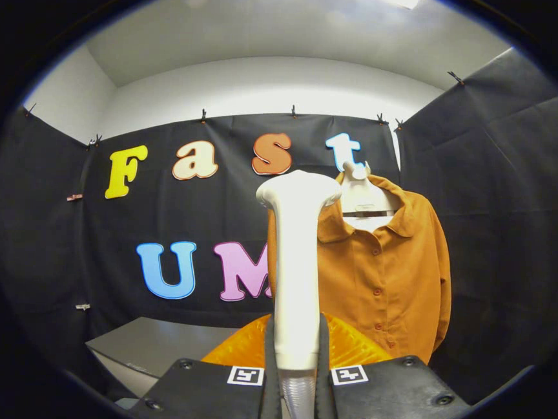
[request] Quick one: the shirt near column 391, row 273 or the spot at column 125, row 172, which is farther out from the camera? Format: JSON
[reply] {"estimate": "spot at column 125, row 172"}
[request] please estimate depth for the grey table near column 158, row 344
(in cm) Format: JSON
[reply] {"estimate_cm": 36.7}
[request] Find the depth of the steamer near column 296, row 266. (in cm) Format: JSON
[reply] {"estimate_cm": 12.4}
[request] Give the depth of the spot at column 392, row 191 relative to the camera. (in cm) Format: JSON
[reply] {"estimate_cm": 43.8}
